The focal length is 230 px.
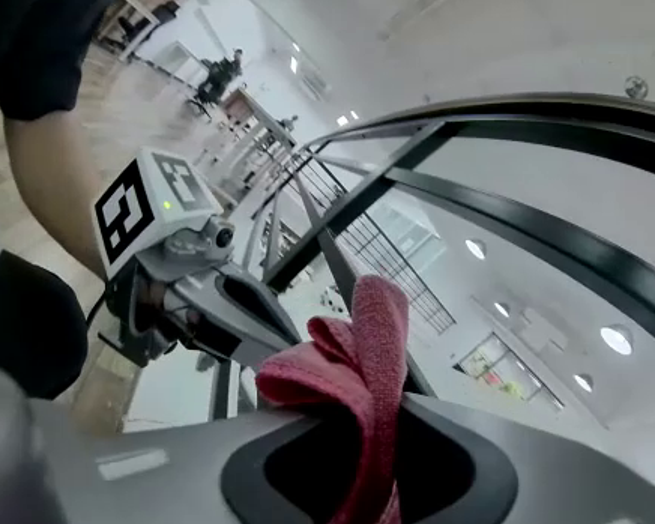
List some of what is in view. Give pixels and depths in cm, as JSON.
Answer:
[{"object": "cloth", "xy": [377, 346], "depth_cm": 8.5}]

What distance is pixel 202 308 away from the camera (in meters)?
0.16

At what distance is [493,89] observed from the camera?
7.005 feet

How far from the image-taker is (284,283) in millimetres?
546

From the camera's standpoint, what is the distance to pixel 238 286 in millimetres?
206

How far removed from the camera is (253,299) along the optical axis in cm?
20.5

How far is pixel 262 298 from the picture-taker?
0.663 feet
